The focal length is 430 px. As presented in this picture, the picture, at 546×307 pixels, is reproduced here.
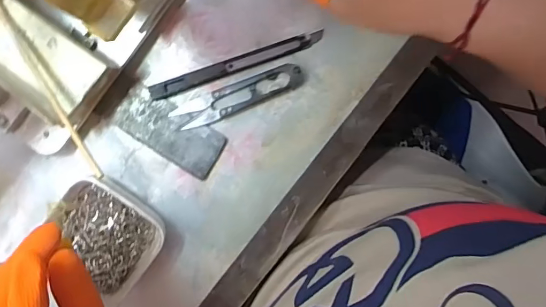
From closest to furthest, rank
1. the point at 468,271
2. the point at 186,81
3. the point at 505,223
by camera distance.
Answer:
the point at 468,271 < the point at 505,223 < the point at 186,81

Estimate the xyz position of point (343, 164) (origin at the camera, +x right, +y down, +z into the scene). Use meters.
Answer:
(0.055, 0.008, 0.342)

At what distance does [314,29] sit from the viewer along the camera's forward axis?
12.78 inches

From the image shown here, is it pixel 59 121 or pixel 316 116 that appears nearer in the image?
pixel 59 121

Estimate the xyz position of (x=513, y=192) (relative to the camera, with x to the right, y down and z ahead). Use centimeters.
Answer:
(29.4, 4.7, 55.0)

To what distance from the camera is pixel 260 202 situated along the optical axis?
0.340 metres

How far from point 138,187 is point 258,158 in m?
0.096

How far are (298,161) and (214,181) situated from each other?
67mm

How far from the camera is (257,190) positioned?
0.338m

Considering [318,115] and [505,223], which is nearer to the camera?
[505,223]

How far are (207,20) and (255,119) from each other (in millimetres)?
84

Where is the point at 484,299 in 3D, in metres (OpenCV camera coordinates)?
(0.101, 0.070, 0.216)

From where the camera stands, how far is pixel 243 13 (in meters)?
0.322

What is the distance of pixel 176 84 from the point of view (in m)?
0.318

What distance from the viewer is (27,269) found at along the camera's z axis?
186mm

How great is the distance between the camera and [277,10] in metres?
0.321

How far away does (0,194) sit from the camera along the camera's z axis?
33.0 centimetres

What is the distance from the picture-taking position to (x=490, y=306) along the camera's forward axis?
0.701 feet

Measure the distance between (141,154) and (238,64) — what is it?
10.3 cm

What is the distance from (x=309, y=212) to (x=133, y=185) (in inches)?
5.49

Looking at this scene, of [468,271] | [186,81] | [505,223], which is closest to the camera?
[468,271]

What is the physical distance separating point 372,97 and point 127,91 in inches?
7.51
